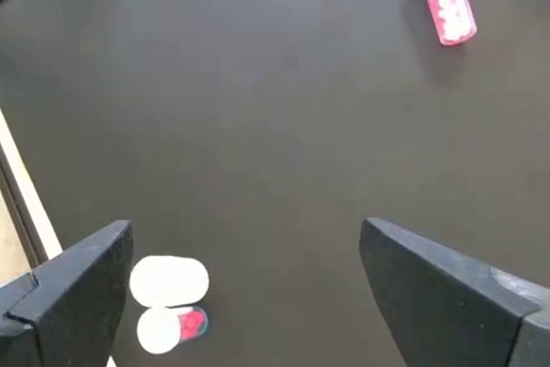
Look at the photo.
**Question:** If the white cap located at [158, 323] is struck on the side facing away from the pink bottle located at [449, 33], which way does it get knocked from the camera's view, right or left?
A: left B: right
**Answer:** B: right

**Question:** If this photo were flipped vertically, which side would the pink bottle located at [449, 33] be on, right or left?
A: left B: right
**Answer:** B: right

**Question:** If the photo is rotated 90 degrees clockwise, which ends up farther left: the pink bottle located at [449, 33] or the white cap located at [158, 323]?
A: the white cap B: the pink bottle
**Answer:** A: the white cap

